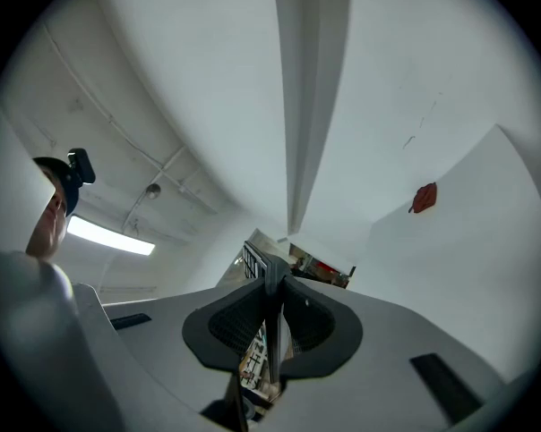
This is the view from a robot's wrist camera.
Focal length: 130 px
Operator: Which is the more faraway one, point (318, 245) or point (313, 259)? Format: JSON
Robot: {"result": "point (313, 259)"}
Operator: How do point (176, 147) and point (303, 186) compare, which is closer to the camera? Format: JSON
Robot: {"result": "point (303, 186)"}
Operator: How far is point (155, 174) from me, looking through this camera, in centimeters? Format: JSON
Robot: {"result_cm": 130}
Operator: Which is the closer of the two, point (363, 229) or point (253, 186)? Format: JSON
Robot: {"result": "point (363, 229)"}
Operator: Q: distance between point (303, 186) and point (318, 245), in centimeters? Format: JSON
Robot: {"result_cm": 149}
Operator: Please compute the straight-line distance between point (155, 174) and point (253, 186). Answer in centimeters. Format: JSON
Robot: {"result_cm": 124}
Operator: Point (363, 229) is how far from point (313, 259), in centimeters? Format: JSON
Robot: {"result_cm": 225}
